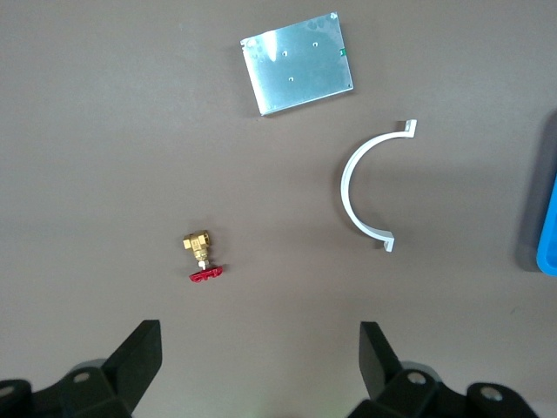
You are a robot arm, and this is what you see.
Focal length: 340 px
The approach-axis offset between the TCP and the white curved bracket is three hundred fifty-seven millimetres.
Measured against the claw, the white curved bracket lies right.
